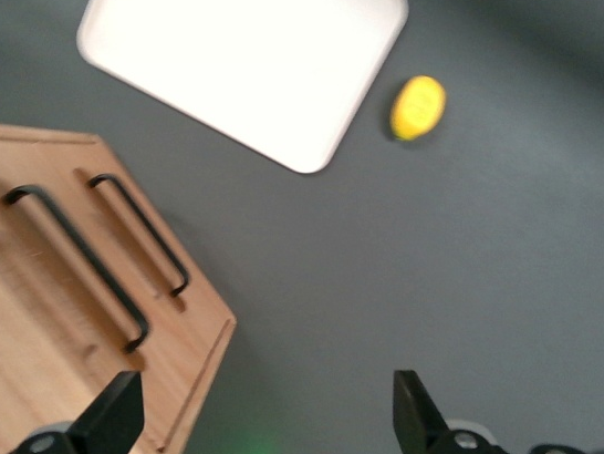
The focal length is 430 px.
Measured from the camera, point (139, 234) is 524mm away.
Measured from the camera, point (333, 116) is 593mm away.
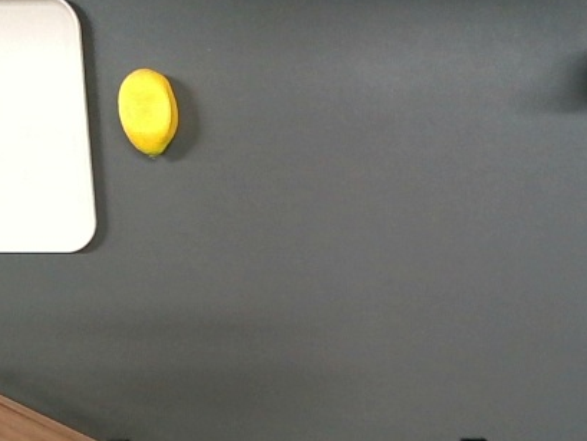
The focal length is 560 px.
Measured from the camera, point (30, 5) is 608mm away.
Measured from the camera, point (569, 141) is 575mm away.
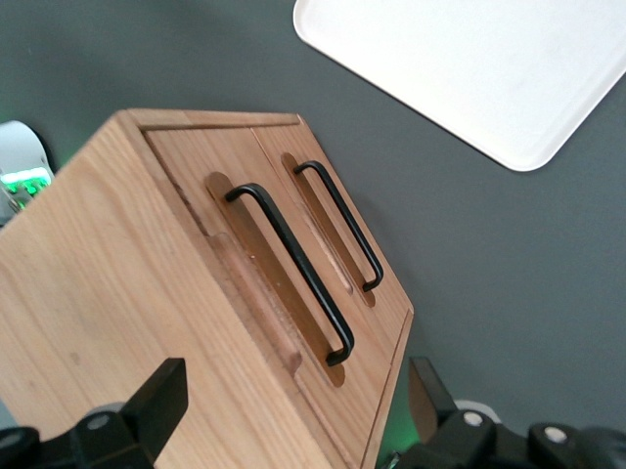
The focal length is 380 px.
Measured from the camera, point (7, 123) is 722mm away.
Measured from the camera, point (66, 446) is 96mm away.
